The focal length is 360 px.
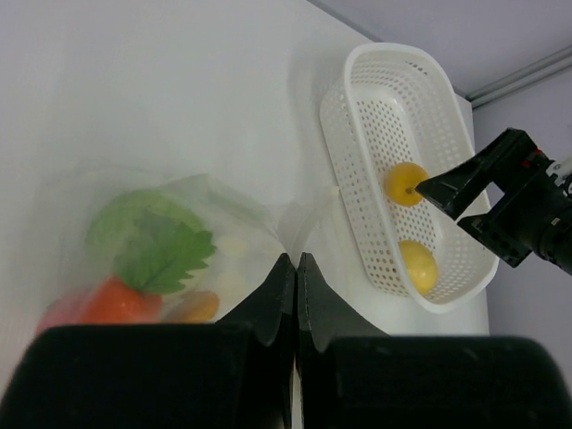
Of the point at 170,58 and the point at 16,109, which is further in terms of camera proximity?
the point at 170,58

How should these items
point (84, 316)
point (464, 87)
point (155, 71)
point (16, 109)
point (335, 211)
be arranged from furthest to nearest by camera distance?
point (464, 87), point (335, 211), point (155, 71), point (16, 109), point (84, 316)

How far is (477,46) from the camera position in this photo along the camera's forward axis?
636mm

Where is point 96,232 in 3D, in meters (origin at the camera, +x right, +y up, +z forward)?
(-0.169, -0.016, 0.324)

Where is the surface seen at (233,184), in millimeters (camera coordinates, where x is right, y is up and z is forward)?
(-59, 33, 410)

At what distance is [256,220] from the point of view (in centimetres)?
40.7

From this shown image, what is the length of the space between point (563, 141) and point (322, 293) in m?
0.738

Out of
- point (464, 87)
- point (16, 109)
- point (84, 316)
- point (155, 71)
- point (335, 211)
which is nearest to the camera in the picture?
point (84, 316)

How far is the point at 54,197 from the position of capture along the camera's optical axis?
315 mm

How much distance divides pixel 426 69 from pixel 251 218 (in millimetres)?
360

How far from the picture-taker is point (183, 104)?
0.396 meters

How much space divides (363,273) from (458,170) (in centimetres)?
18.9

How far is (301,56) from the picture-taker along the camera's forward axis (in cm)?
50.6

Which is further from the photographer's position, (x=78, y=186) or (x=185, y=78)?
(x=185, y=78)

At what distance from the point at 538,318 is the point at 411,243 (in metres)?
0.340

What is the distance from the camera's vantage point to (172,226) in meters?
0.349

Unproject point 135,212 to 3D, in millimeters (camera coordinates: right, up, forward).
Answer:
(-140, 2, 339)

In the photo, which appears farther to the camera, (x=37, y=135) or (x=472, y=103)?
(x=472, y=103)

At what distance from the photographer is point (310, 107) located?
1.624 ft

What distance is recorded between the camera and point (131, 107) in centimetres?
36.5

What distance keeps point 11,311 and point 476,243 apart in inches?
22.82

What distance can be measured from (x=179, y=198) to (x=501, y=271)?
24.10 inches

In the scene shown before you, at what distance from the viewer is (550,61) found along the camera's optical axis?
0.655 m
